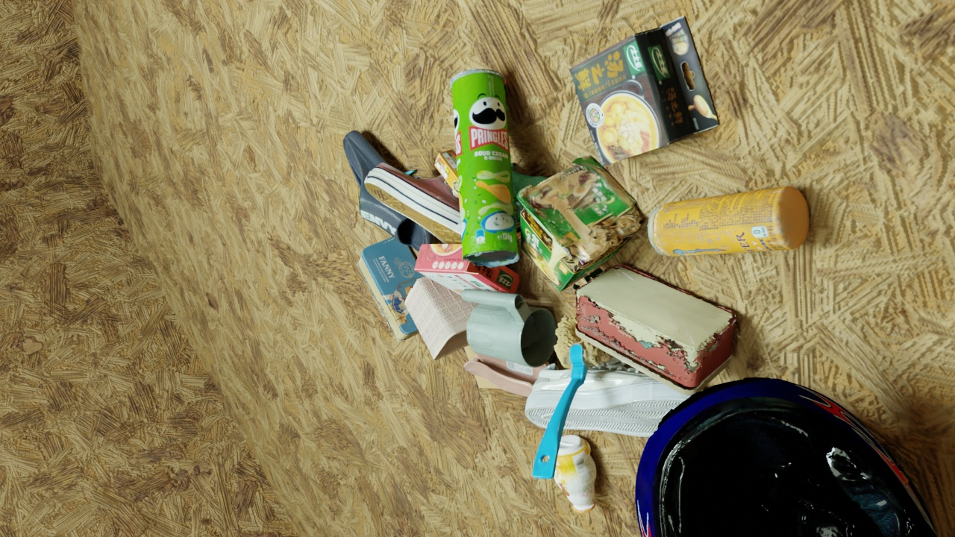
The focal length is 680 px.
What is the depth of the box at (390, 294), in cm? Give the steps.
Edges: (374, 243), (417, 330)
Actual span across the view ~ 16.8 cm
Span in pixels = sqrt((417 - 374)**2 + (330 - 243)**2) = 97 px
Depth = focal length * actual span / span in pixels = 680 * 16.8 / 97 = 117.8 cm
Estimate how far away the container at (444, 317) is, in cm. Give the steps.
Edges: (424, 276), (461, 347)
Actual span across the view ~ 12.6 cm
Span in pixels = sqrt((461 - 424)**2 + (347 - 276)**2) = 80 px
Depth = focal length * actual span / span in pixels = 680 * 12.6 / 80 = 107.1 cm
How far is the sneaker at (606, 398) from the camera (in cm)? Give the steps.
Edges: (533, 384), (684, 400)
Actual span across the view ~ 19.4 cm
Span in pixels = sqrt((684 - 533)**2 + (400 - 384)**2) = 152 px
Depth = focal length * actual span / span in pixels = 680 * 19.4 / 152 = 86.8 cm
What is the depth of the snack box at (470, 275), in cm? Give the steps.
Edges: (421, 245), (515, 292)
Actual span across the view ~ 15.0 cm
Span in pixels = sqrt((515 - 421)**2 + (292 - 245)**2) = 105 px
Depth = focal length * actual span / span in pixels = 680 * 15.0 / 105 = 97.1 cm
